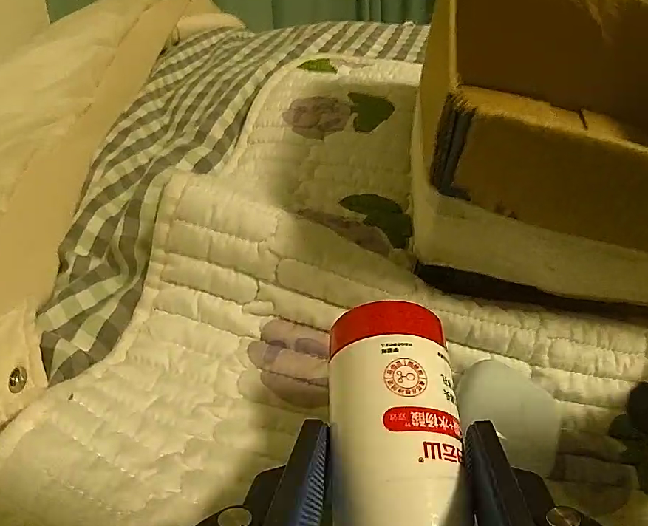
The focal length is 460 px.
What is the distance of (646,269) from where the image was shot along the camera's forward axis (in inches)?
6.16

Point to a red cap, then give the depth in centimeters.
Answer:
(386,320), 12.0 centimeters

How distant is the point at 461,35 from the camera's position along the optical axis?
267mm

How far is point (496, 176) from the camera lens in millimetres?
138

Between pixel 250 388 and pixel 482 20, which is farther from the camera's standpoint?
pixel 482 20

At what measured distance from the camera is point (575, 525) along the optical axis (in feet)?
0.21

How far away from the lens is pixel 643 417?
0.417ft

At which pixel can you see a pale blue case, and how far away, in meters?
(508, 411), 0.155 meters

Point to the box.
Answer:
(598, 129)

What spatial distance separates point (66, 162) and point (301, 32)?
296 mm

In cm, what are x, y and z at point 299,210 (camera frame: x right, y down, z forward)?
(-1.3, -2.9, 24.6)

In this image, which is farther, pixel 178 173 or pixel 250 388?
pixel 178 173

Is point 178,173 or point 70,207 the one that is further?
point 70,207

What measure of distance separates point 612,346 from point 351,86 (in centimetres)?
24.2

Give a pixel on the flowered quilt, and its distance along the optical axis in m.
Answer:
(177,402), 0.156 m

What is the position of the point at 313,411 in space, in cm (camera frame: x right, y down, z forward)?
(-0.5, 5.5, 16.3)

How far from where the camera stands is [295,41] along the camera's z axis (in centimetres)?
41.7

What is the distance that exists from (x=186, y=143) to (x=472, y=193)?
198 mm

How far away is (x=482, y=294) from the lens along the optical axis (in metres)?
0.19

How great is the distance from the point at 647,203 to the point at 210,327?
0.18 metres

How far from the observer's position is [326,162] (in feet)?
0.89
